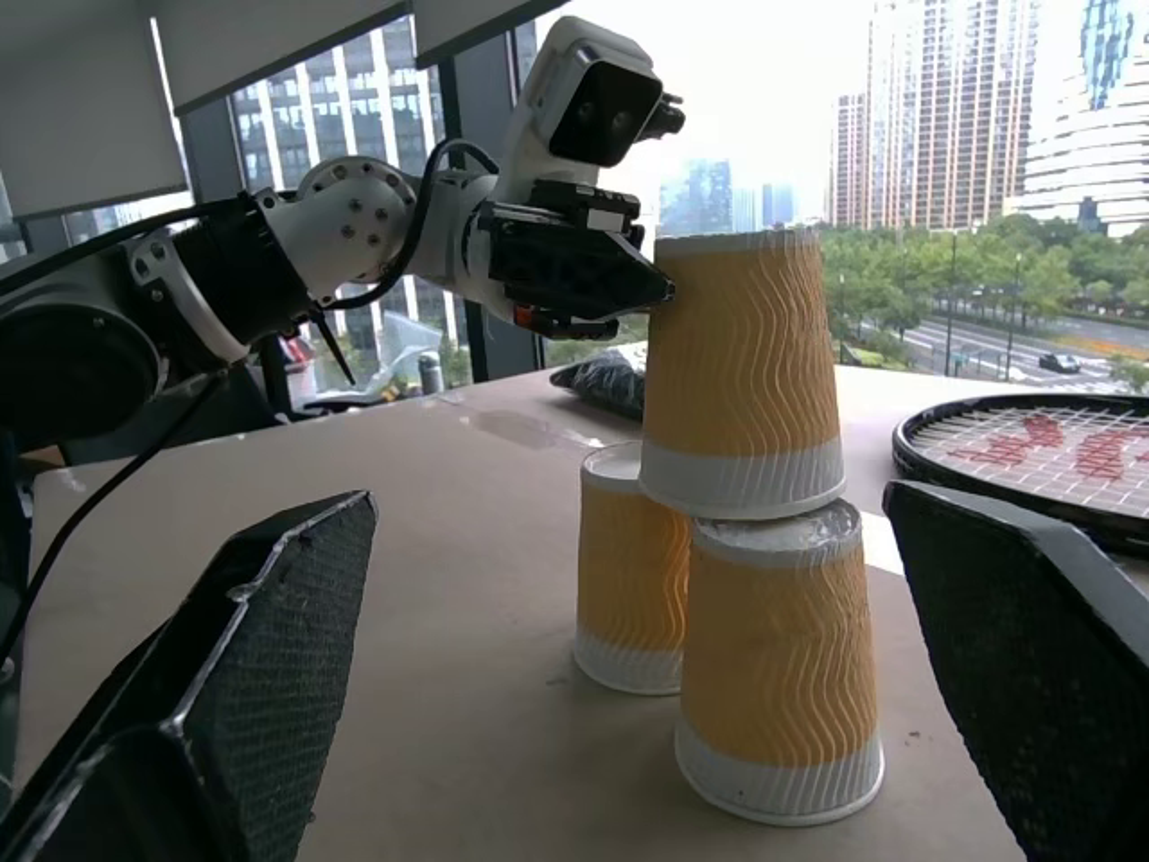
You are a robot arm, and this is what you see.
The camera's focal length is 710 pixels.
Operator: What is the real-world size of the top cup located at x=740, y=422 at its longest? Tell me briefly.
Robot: I make the top cup located at x=740, y=422 about 82 mm.
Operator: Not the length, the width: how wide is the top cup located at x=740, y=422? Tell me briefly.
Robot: Around 57 mm, I'd say.
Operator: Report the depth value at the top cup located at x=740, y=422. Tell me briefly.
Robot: I'd say 205 mm.
